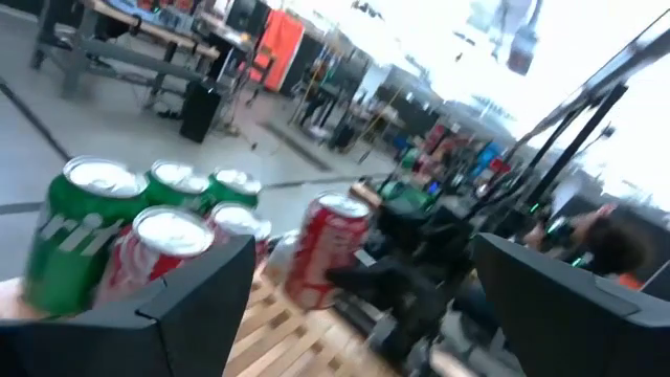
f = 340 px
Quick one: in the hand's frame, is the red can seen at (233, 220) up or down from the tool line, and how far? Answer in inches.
Move 2.8 inches down.
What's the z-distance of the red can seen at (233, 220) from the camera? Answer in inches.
About 11.8 inches from the camera.
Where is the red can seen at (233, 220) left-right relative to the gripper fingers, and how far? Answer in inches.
From here, 4.0 inches to the left.
